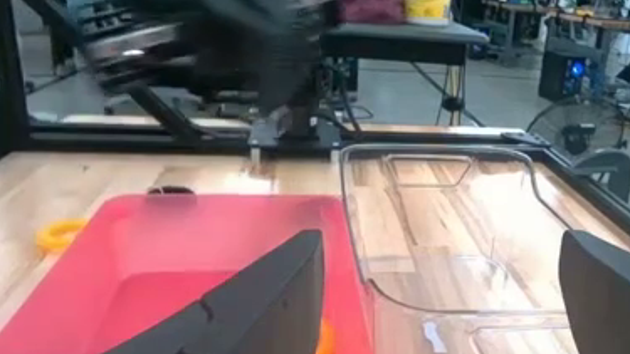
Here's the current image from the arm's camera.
Question: Estimate the distance between the fingertips and the red tray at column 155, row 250. Measure in millimeters.
Answer: 396 mm

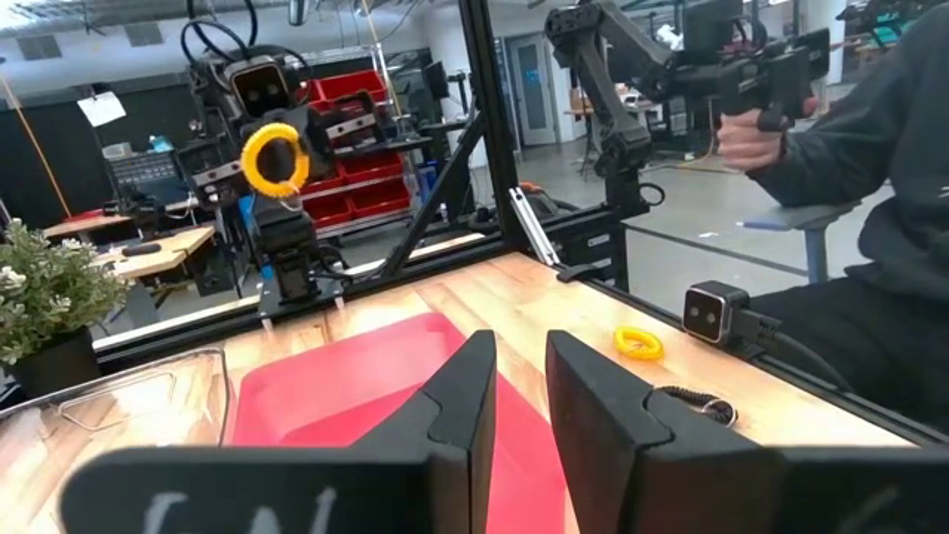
Question: Estimate the distance between the fingertips and the red tray at column 323, row 393. Measure in millimeters.
Answer: 389 mm

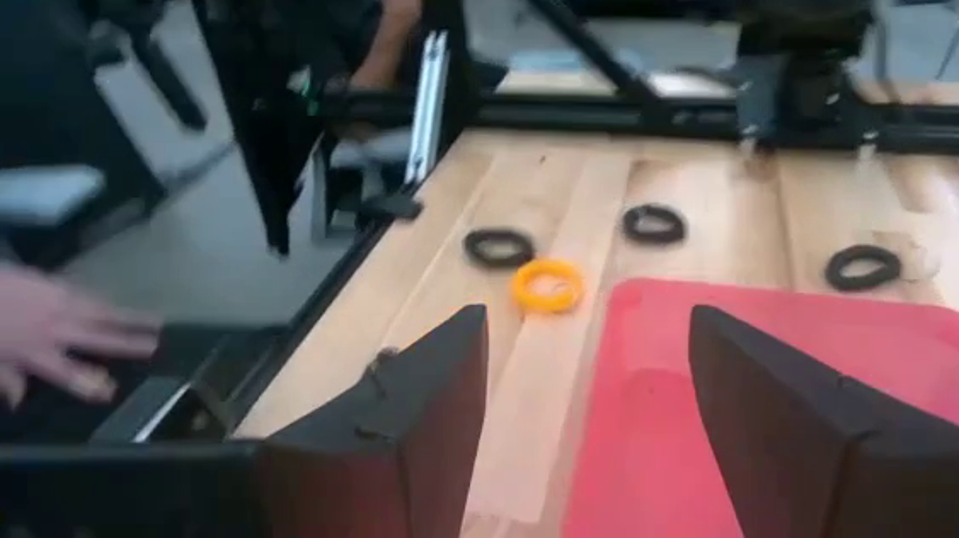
Question: Estimate the distance between the fingertips and the black spring keychain at column 656, row 215. Measure in millimeters.
Answer: 369 mm

